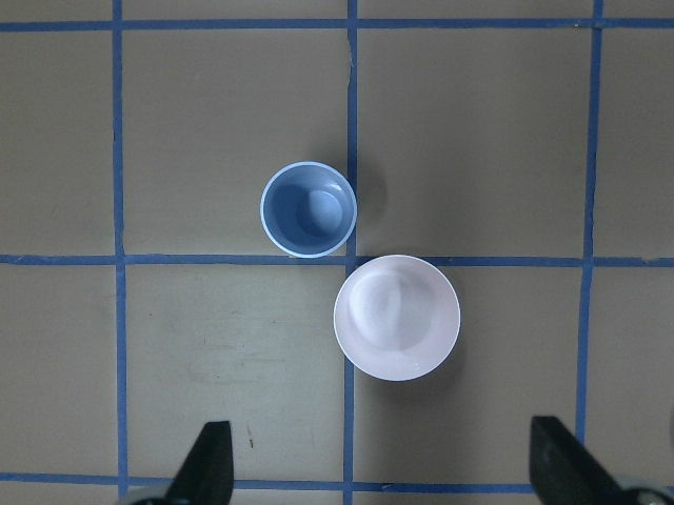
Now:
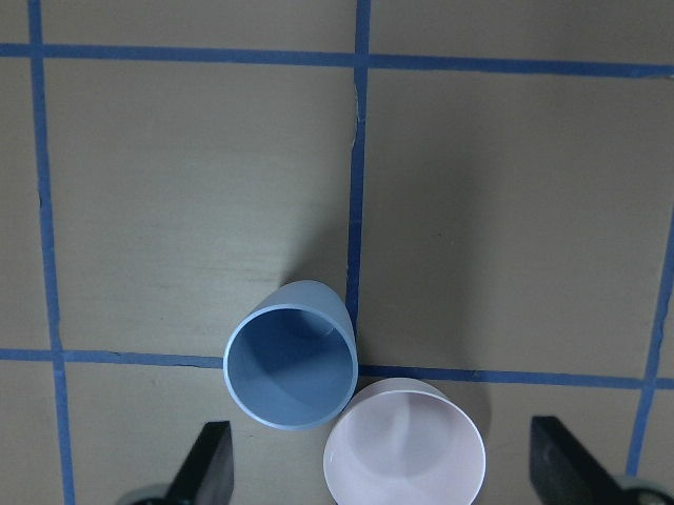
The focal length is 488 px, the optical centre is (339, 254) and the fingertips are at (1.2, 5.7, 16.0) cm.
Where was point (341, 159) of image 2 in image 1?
[340, 95]
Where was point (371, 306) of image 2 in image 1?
[367, 208]
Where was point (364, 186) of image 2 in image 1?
[358, 115]
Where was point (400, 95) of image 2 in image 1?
[381, 46]
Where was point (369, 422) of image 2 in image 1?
[368, 299]
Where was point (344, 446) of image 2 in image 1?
[350, 321]
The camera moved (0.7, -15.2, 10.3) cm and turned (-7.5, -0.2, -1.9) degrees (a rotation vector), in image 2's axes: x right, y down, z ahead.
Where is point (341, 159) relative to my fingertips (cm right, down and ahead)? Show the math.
Same point in image 1: (340, 95)
Lens distortion: small
Without the rotation = (340, 95) rotated by (7.5, 0.2, 1.9) degrees = (348, 21)
Parallax in y = 21 - 159 = -138 px
Pixels from centre = 21 - 254 = -233 px
Depth = (focal length × move down - pixels from centre × move ahead) / parallax = (488 × (-15.2) - (-233) × 10.3) / (-138) = (-7417.6 - (-2399.9)) / (-138) = -5017.7 / (-138) = 36.4 cm
Right of the camera = (x - centre x) × depth / focal length = (341 - 339) × 36.4 / 488 = 0.1 cm
Down from the camera = (y - centre y) × depth / focal length = (159 - 254) × 36.4 / 488 = -7.1 cm
Offset = (right, down, depth) - fingertips = (0.1, -7.1, 36.4) - (1.2, 5.7, 16.0) = (-1.1, -12.8, 20.4) cm
Between the fingers? no
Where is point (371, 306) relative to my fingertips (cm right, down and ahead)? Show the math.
Same point in image 1: (367, 208)
Lens distortion: small
Without the rotation = (367, 208) rotated by (7.5, 0.2, 1.9) degrees = (372, 143)
Parallax in y = 143 - 306 = -163 px
Pixels from centre = 143 - 254 = -111 px
Depth = (focal length × move down - pixels from centre × move ahead) / parallax = (488 × (-15.2) - (-111) × 10.3) / (-163) = (-7417.6 - (-1143.3)) / (-163) = -6274.3 / (-163) = 38.5 cm
Right of the camera = (x - centre x) × depth / focal length = (371 - 339) × 38.5 / 488 = 2.5 cm
Down from the camera = (y - centre y) × depth / focal length = (306 - 254) × 38.5 / 488 = 4.1 cm
Offset = (right, down, depth) - fingertips = (2.5, 4.1, 38.5) - (1.2, 5.7, 16.0) = (1.3, -1.6, 22.5) cm
Between the fingers? no
